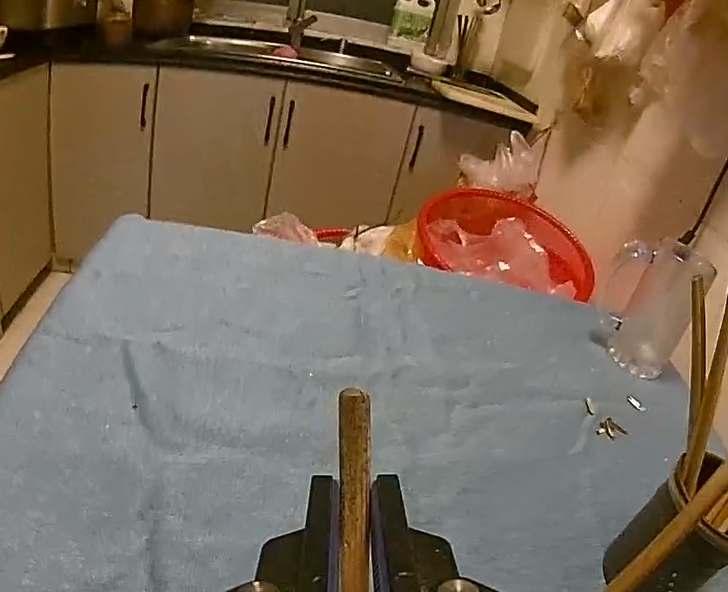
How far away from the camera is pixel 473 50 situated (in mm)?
1809

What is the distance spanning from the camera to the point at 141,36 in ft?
5.079

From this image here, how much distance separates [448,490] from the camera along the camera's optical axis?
1.170ft

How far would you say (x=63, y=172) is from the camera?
57.98 inches

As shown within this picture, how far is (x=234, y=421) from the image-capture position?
363mm

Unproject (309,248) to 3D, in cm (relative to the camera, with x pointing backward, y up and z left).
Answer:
(-60.6, 5.4, 6.2)

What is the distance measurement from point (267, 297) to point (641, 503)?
39.2 cm

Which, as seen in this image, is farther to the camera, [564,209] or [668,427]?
[564,209]

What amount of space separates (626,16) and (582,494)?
0.916m

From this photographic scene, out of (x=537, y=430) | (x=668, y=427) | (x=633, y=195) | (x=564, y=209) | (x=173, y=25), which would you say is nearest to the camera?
(x=537, y=430)

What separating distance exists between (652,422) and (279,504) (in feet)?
1.307

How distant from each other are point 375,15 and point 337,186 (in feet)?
2.743

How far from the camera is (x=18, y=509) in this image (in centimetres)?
25.2

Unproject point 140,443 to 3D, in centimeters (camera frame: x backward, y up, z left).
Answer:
(-32.4, -9.6, 14.9)

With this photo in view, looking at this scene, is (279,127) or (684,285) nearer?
(684,285)

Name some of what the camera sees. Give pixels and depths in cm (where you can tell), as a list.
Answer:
- holder (680, 549)
- cloth (84, 454): 30.3 cm

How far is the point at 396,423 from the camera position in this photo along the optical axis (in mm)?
404

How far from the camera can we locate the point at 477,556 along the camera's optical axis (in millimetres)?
314
